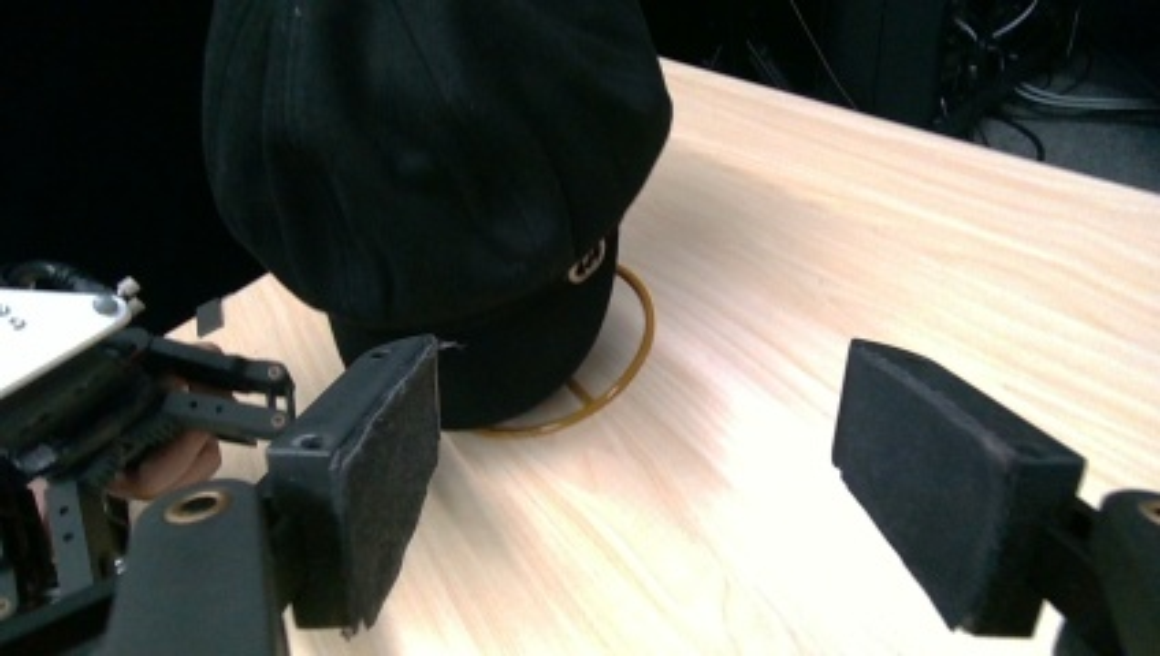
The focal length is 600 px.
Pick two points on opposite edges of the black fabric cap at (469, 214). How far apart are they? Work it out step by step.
Actual size ≈ 17.4 cm
Opposite edges: (222, 214), (622, 214)
Size in pixels = 622 - 222 = 400 px
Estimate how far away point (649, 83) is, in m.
0.250
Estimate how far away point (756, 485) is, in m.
0.296
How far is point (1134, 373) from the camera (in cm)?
28.4
